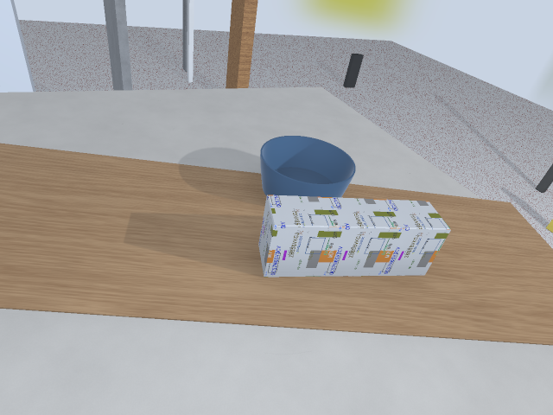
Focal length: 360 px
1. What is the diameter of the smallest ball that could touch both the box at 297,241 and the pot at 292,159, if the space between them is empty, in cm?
4.2
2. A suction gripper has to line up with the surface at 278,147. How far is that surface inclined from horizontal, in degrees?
81
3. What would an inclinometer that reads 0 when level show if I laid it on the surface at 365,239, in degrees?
90
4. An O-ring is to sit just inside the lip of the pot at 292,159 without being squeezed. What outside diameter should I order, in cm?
10.7
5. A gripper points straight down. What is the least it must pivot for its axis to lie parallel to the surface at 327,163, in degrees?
11
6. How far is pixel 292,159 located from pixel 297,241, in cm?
19.4
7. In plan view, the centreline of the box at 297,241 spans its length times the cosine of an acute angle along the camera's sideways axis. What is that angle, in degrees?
9
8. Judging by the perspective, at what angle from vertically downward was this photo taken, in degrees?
54
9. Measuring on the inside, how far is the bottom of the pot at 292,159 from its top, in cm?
4.1
